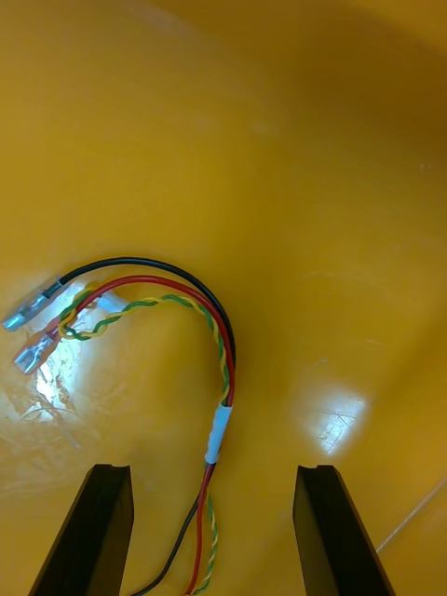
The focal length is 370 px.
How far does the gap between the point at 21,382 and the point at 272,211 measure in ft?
0.316

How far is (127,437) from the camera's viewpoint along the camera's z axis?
128 millimetres

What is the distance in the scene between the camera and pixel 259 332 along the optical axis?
11.2 cm

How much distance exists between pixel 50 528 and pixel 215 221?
141mm

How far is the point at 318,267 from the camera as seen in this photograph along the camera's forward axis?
0.104 metres

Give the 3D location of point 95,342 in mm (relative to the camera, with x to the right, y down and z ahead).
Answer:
(-37, 14, 114)

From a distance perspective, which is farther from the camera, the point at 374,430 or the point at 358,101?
the point at 374,430

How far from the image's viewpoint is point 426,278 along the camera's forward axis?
10.5 centimetres

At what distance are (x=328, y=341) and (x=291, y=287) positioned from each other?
0.022m

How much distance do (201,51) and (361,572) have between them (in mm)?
117

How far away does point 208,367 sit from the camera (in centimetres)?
11.6

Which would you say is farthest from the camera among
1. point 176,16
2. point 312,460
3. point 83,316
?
point 312,460

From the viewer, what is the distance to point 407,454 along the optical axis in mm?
128

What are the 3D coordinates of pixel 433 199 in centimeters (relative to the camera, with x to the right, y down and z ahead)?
(5.8, -2.6, 9.7)

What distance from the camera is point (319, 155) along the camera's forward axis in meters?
0.093

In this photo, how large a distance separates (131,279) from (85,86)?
4.9 cm

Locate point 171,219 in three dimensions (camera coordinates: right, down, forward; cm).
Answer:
(-1.2, -2.1, 10.0)

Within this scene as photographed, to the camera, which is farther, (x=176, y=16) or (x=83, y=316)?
(x=83, y=316)

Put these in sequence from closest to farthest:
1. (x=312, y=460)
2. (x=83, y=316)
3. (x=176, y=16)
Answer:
1. (x=176, y=16)
2. (x=83, y=316)
3. (x=312, y=460)

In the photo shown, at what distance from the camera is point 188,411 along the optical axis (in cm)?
12.3

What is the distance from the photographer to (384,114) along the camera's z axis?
0.293 ft

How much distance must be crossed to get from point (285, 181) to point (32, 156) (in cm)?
6.6
